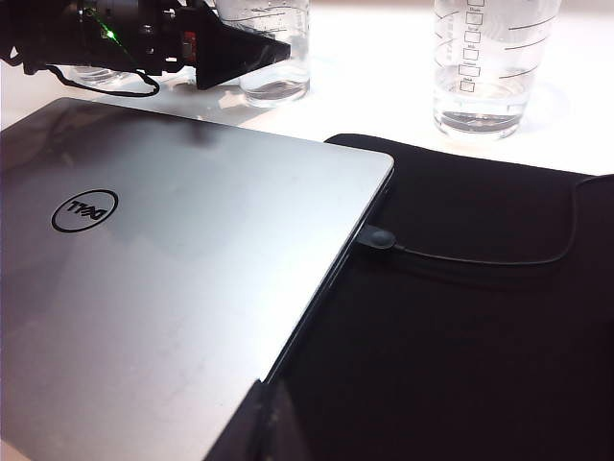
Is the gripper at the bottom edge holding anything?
It isn't clear, but its dark tip appears to be at or near the edge of the laptop.
How much farther into the scene does the point at [501, 38] lie than the black mat at [460, 318], in millimeters?
The camera's distance to the point at [501, 38] is greater than its distance to the black mat at [460, 318] by 63 mm.
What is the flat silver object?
It is a closed Dell laptop.
is the point at [81, 396] nearer to camera compared to the cup at [276, 84]
Return a boolean.
True
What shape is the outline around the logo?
A circle, seen as an oval
Could you work out the distance between the black mat at [460, 318] and the cup at [276, 84], in millimeters?
The actual distance between the black mat at [460, 318] and the cup at [276, 84] is close to 259 mm.
